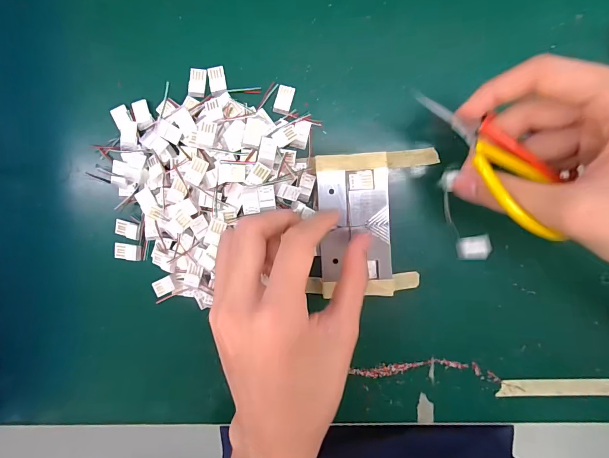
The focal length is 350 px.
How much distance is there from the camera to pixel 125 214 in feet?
0.842

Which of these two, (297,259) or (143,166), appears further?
(143,166)

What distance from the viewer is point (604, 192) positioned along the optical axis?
0.522 ft

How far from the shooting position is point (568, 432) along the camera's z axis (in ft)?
4.078

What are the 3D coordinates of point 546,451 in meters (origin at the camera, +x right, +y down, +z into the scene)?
(0.804, 0.735, 1.281)

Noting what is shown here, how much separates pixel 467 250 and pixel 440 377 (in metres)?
0.099

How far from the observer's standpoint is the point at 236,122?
24.1cm

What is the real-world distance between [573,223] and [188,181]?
0.705 feet

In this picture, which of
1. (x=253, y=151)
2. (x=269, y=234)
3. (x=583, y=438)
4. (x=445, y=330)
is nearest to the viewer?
(x=269, y=234)

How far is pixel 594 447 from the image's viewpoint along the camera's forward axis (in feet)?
3.915

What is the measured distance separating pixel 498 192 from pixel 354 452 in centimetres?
25.0

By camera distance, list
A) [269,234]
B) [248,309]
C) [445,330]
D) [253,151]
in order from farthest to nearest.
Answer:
[445,330], [253,151], [269,234], [248,309]

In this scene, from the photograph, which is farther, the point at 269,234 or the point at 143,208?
the point at 143,208

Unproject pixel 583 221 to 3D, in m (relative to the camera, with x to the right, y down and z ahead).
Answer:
(0.126, -0.004, 0.166)

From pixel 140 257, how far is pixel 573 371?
32.9cm

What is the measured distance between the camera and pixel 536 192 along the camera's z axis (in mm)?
187

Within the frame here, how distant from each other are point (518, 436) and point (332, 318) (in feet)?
4.900

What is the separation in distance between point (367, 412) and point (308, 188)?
17.5 cm

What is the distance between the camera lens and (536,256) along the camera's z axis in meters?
0.262

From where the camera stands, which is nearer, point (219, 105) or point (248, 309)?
point (248, 309)

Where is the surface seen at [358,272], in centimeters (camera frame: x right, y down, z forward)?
(3.2, 2.5, 21.8)

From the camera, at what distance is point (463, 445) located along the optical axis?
31.9 cm

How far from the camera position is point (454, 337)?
0.896ft
